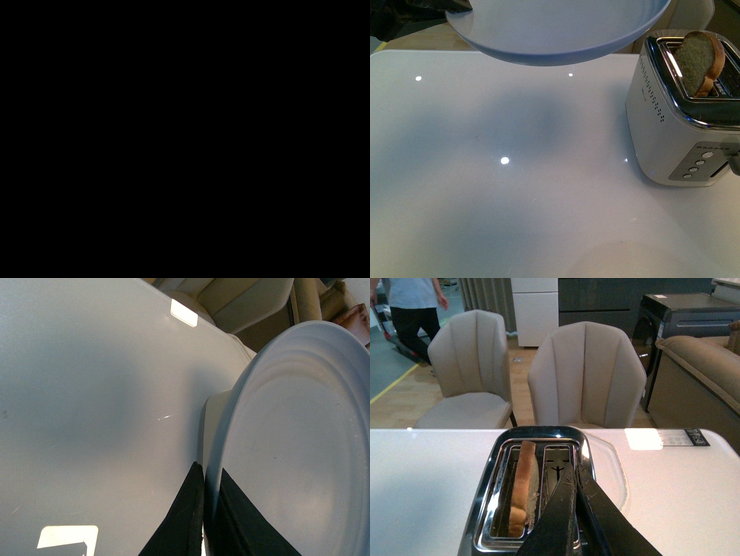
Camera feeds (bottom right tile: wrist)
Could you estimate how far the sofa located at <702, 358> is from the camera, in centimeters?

Approximately 125 centimeters.

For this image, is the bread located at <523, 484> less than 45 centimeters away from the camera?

yes

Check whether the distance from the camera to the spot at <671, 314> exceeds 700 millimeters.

yes

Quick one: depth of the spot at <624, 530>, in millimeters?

About 64 millimeters.

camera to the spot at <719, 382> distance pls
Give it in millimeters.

It's roughly 1102 millimeters from the lens.

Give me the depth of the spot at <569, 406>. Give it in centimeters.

The depth is 112 centimeters.

